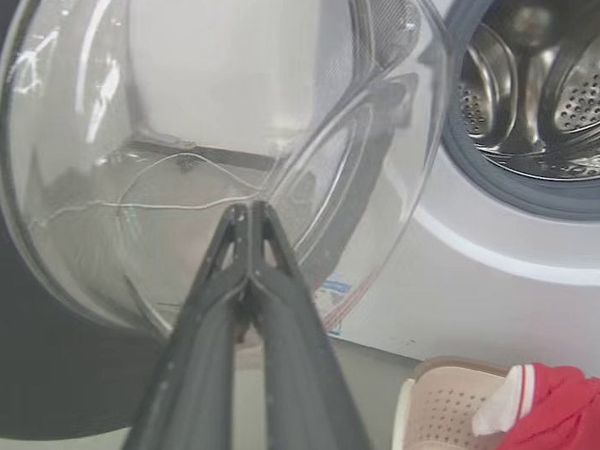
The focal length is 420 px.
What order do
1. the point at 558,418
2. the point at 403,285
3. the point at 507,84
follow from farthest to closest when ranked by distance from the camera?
1. the point at 507,84
2. the point at 403,285
3. the point at 558,418

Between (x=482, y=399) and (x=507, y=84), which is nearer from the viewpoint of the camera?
(x=482, y=399)

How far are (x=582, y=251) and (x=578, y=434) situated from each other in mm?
208

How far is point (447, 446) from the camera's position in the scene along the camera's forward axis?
0.59 m

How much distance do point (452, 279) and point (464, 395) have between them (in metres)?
0.15

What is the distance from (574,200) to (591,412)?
0.24 metres

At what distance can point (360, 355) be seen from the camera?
0.74 metres

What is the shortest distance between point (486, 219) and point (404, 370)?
11.58 inches

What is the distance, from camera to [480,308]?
61.4 cm

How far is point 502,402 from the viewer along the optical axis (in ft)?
1.78

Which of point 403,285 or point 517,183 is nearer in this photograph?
point 517,183

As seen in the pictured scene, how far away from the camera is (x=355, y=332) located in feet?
2.33

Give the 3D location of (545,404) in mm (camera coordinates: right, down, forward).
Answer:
(277, 204, 512)

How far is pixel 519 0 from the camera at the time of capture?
0.72 m

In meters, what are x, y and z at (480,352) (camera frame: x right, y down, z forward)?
(0.264, 0.187, 0.660)

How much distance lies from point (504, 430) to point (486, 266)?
194mm

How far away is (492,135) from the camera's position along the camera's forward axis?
867mm

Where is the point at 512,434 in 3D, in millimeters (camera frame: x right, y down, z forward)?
(244, 242, 522)

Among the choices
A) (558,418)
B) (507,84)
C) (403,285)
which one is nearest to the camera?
(558,418)

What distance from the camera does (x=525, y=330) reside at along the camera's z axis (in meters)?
0.61

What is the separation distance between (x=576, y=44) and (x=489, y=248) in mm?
452

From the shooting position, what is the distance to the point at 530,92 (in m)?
0.81
